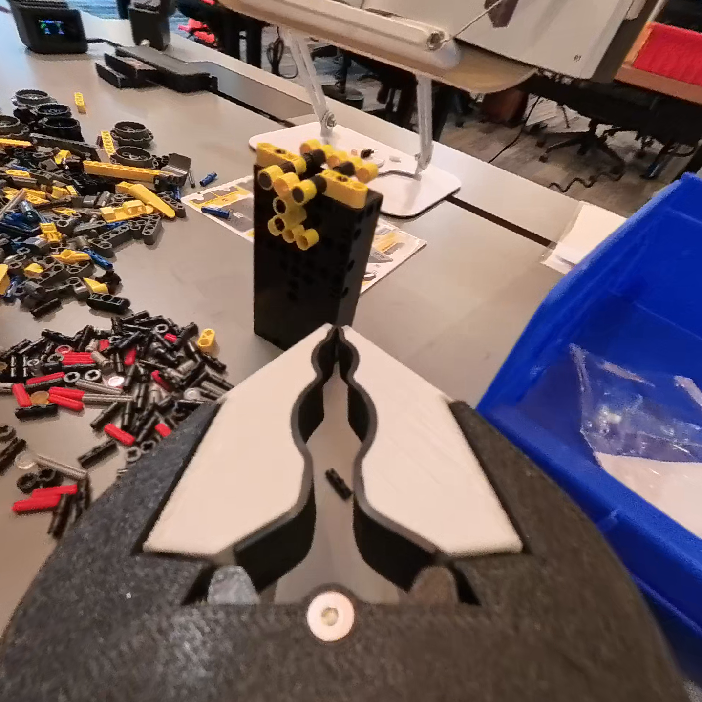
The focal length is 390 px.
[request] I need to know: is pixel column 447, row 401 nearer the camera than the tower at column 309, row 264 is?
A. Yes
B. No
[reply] A. Yes
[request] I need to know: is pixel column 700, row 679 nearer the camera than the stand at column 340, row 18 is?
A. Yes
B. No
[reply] A. Yes
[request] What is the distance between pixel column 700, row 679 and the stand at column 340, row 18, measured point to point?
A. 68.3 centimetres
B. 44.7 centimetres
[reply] B. 44.7 centimetres
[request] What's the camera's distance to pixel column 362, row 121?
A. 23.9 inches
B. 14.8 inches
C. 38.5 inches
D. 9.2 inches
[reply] A. 23.9 inches
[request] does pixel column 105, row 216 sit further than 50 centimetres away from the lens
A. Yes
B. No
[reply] B. No
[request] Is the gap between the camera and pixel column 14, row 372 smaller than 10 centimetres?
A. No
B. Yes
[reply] A. No
